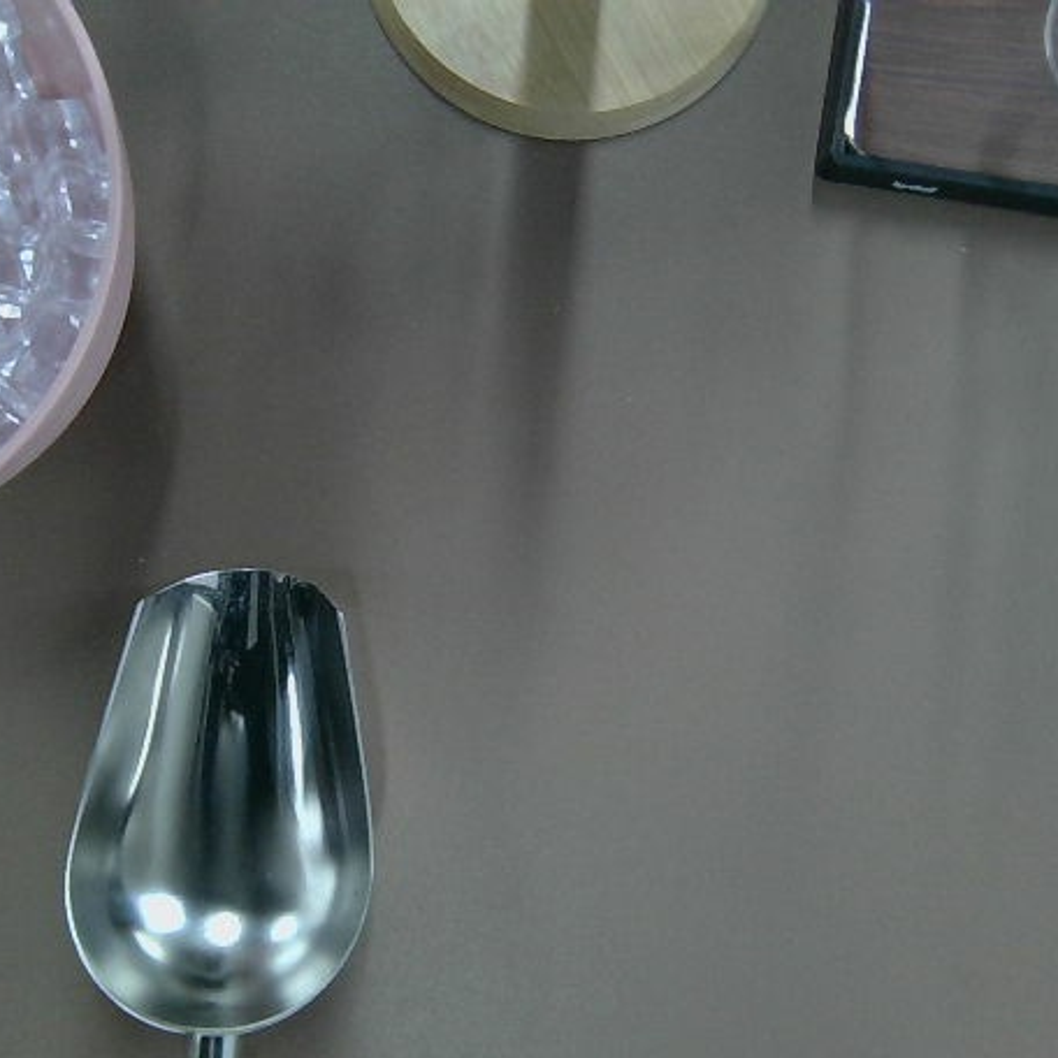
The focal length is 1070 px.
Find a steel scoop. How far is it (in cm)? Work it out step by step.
Position in the image: (214, 815)
Opposite edges: (70, 841), (372, 841)
Size in pixels = 372 - 70 = 302 px
Real size ≈ 9.7 cm
Depth = focal length × real size / size in pixels = 1070 × 9.7 / 302 = 34.4 cm
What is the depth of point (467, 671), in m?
0.39
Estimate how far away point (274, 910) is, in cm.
35.4
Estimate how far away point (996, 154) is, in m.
0.39
